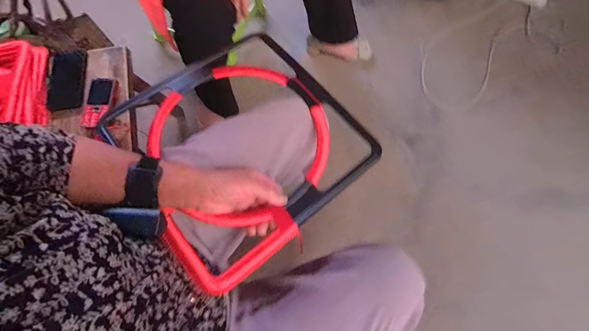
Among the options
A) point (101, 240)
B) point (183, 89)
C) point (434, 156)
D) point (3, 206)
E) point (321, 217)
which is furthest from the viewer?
point (321, 217)

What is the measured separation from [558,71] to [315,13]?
0.982 meters

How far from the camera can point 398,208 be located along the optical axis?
0.979 m

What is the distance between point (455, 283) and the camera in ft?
2.335

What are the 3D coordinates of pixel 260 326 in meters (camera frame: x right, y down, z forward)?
(-0.043, 0.203, 0.368)

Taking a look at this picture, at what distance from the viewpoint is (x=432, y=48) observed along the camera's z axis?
108.3 cm

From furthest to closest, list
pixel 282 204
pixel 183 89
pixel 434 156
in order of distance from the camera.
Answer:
pixel 434 156 → pixel 183 89 → pixel 282 204

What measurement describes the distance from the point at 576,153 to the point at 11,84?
1654mm

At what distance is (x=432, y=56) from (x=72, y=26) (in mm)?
1173

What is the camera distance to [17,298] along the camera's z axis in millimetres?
177

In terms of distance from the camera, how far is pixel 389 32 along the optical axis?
3.786 ft

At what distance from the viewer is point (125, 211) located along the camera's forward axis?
13.53 inches

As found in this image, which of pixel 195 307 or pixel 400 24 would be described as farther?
pixel 400 24

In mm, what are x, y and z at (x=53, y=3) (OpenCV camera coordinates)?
(-680, -455, 821)

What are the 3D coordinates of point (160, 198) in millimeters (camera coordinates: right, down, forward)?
(-168, 42, 367)

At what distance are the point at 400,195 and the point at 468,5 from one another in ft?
2.528

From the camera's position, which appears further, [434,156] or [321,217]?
[321,217]

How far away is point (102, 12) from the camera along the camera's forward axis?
1.002m

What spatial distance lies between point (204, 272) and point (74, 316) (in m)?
0.187

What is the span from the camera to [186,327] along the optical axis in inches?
11.61

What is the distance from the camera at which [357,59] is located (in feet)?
3.419

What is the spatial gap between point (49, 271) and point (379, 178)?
0.978 meters

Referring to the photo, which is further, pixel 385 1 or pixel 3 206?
pixel 385 1
